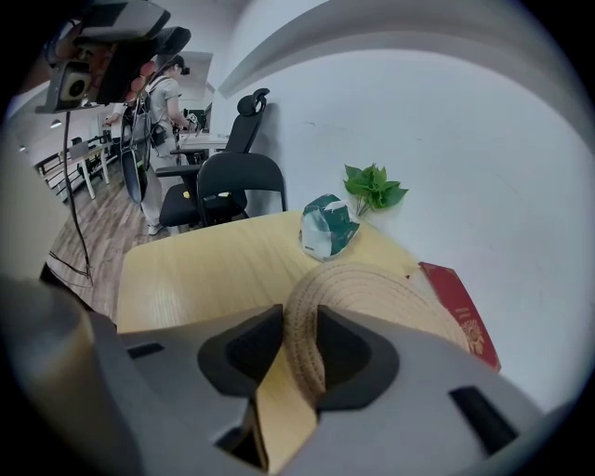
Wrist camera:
the point at (302, 167) camera depth = 65 cm
more distant of the point at (343, 121) / the point at (422, 267) = The point at (343, 121)
the point at (217, 147) distance from lens = 108 cm
